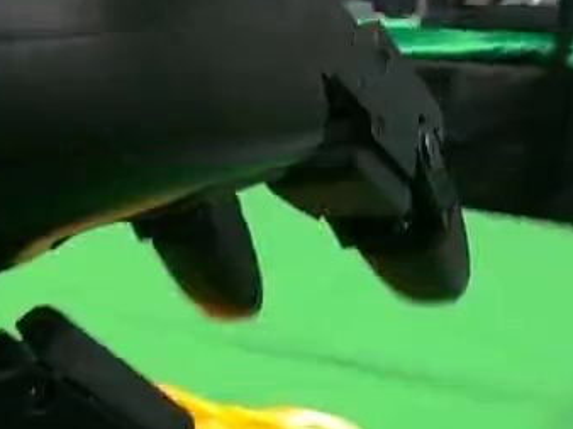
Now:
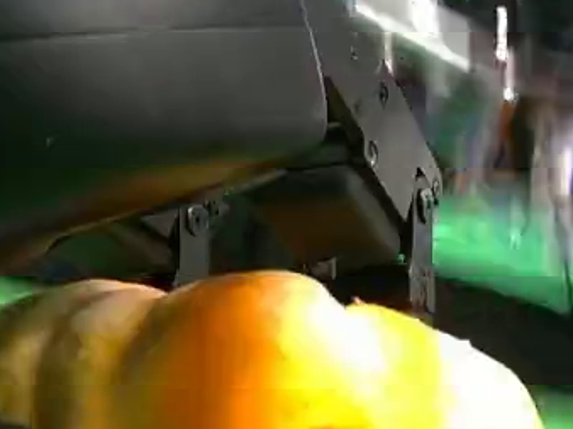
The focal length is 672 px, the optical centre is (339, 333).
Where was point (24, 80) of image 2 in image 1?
on the gripper
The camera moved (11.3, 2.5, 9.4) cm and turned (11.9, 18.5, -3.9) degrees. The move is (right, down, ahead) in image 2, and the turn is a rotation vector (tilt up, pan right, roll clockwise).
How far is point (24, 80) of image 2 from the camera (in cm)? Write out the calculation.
Match in image 1: it moves with the camera, so can't triangulate
Depth by eye: about 5.8 cm
